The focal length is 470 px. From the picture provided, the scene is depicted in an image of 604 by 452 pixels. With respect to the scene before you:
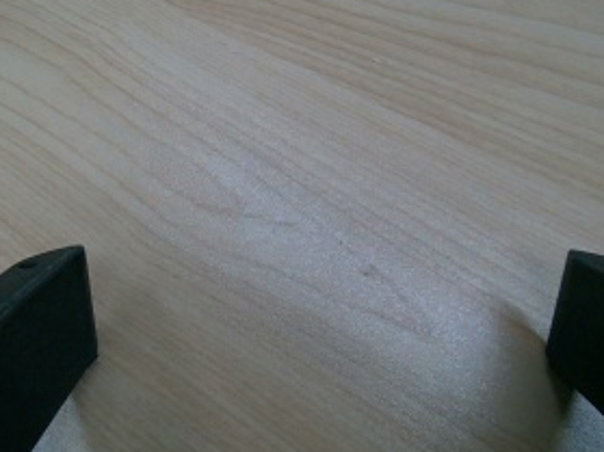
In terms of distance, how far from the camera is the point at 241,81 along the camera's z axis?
13.0cm

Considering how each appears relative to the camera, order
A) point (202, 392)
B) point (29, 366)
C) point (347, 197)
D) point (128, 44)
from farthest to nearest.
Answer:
point (128, 44) > point (347, 197) > point (202, 392) > point (29, 366)

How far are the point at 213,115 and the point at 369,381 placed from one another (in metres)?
0.076

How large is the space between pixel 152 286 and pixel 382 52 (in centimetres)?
9.1

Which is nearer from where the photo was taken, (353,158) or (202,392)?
(202,392)

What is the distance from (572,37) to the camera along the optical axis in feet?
0.468

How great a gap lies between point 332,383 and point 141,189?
0.208ft

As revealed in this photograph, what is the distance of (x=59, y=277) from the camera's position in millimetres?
69

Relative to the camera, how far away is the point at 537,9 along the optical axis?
0.148m

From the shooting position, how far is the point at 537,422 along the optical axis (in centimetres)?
9.3

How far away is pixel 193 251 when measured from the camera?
106 mm

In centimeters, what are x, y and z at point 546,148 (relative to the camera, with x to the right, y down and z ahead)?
(6.2, -2.0, 12.4)

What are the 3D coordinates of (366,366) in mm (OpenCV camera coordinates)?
(13, 29, 96)

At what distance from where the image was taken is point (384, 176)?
118 millimetres

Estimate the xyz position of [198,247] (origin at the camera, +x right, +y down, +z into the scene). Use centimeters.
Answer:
(-2.4, 0.5, 10.6)

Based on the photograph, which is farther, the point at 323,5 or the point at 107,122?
the point at 323,5

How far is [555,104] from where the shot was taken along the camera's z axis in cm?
13.1

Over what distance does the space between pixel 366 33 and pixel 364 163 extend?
0.152 feet

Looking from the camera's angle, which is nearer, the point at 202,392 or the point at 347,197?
the point at 202,392

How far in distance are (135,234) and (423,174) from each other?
7.1 centimetres

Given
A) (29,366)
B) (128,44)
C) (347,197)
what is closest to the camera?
(29,366)

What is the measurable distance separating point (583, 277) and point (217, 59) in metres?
0.105

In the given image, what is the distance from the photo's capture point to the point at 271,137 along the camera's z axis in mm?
121
